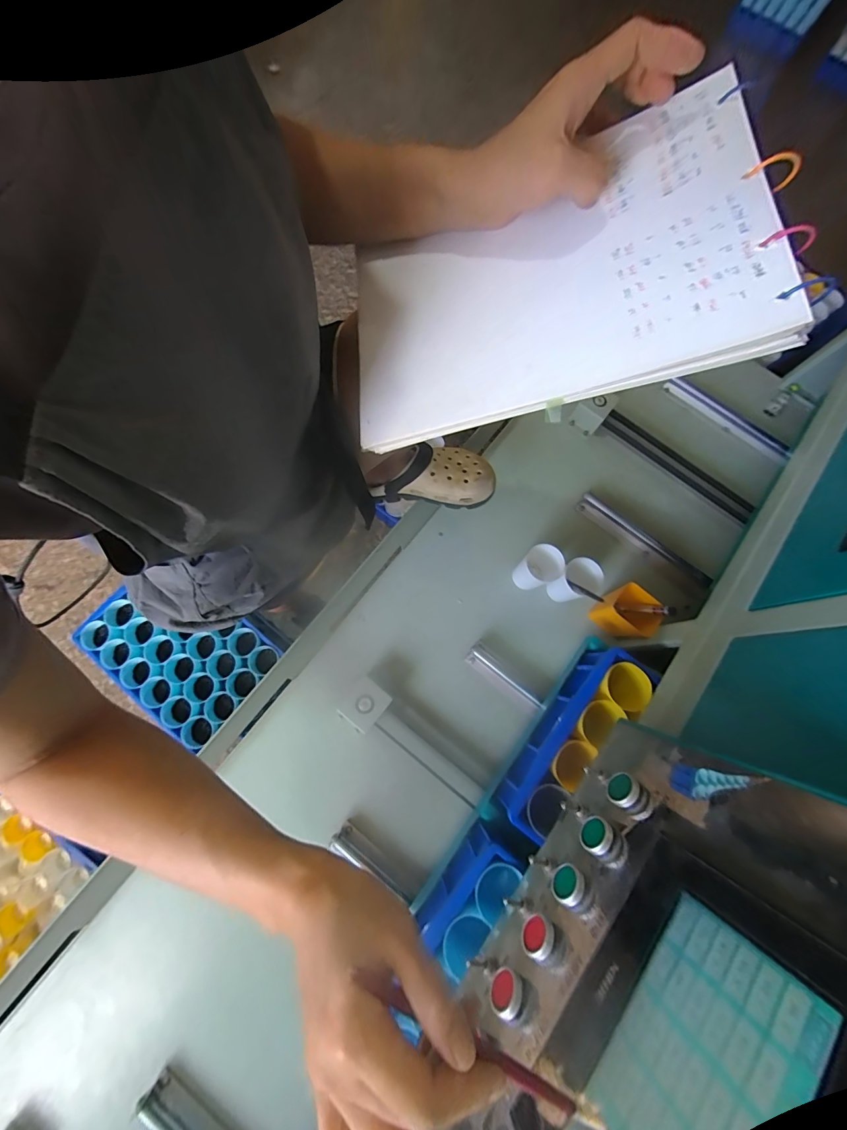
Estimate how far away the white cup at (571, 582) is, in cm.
69.7
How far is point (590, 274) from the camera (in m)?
0.292
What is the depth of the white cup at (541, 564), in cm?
69.9
